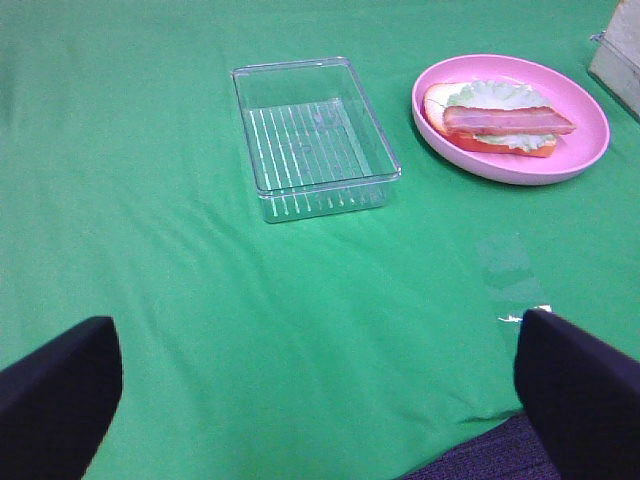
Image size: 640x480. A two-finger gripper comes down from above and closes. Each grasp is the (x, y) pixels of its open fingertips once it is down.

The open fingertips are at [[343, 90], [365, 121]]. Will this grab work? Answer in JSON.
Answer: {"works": false, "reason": "too_narrow"}

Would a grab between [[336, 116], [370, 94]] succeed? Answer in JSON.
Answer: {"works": true}

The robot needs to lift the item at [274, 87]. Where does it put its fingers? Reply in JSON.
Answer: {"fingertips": [[342, 135], [391, 131]]}

